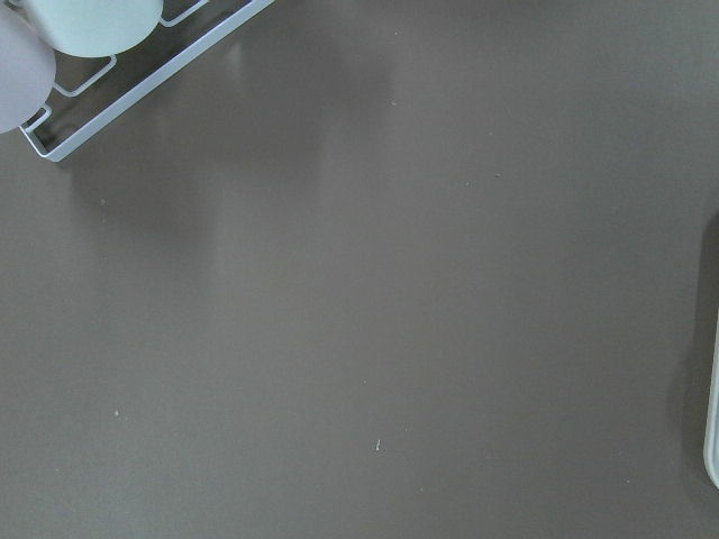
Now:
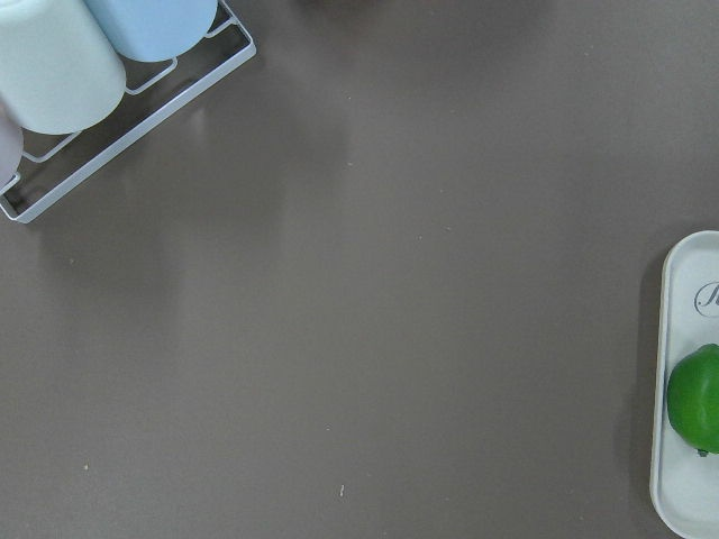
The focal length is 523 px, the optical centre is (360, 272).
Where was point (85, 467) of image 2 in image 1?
[116, 413]
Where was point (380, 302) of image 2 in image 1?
[423, 252]
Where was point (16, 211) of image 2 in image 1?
[46, 149]
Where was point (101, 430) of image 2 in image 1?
[132, 376]
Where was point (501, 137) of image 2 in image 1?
[557, 78]
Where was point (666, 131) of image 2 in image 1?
out of view
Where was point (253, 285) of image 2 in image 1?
[290, 231]
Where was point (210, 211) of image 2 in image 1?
[246, 153]
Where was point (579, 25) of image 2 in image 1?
out of view
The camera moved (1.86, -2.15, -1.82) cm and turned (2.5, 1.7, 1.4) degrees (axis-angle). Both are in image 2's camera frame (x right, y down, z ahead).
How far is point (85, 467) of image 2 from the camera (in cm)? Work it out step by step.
Same point in image 1: (116, 413)
Lens distortion: small
Without the rotation = (116, 413) rotated by (-2.5, -1.7, -1.4) degrees = (97, 446)
Disparity in y = 446 - 467 = -21 px
Pixels from centre = 446 - 272 = 174 px
Depth = (focal length × move down - pixels from centre × move ahead) / disparity = (523 × (-2.15) - 174 × (-1.82)) / (-21) = (-1124.45 - (-316.68)) / (-21) = -807.77 / (-21) = 38.5 cm
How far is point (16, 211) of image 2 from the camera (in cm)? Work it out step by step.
Same point in image 1: (46, 149)
Lens distortion: small
Without the rotation = (46, 149) rotated by (-2.5, -1.7, -1.4) degrees = (25, 179)
Disparity in y = 179 - 211 = -32 px
Pixels from centre = 179 - 272 = -93 px
Depth = (focal length × move down - pixels from centre × move ahead) / disparity = (523 × (-2.15) - (-93) × (-1.82)) / (-32) = (-1124.45 - 169.26) / (-32) = -1293.71 / (-32) = 40.4 cm
